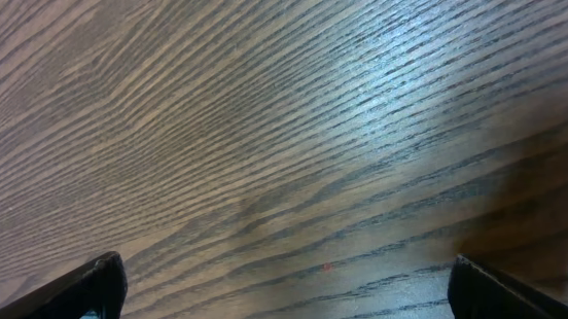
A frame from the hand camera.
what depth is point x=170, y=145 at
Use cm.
14.9
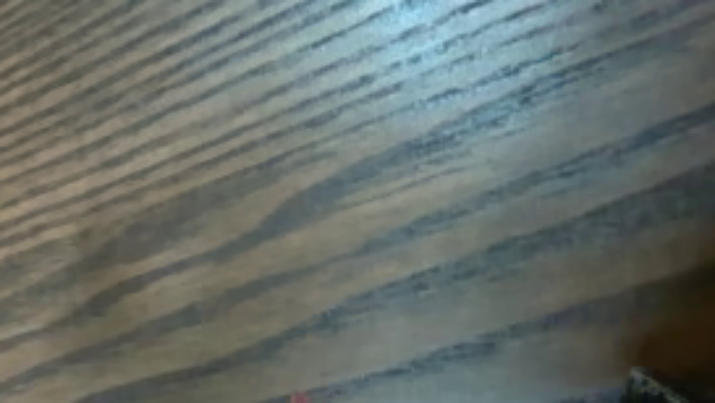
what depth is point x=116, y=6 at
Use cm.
12.1
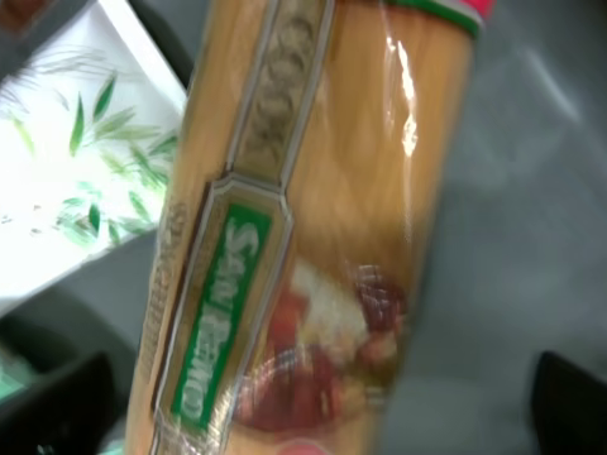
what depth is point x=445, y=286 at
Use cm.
14.4
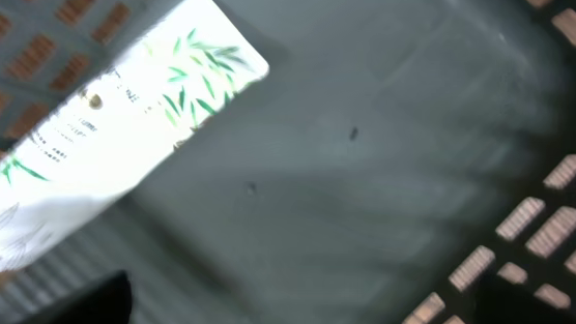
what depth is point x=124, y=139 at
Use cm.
18.9
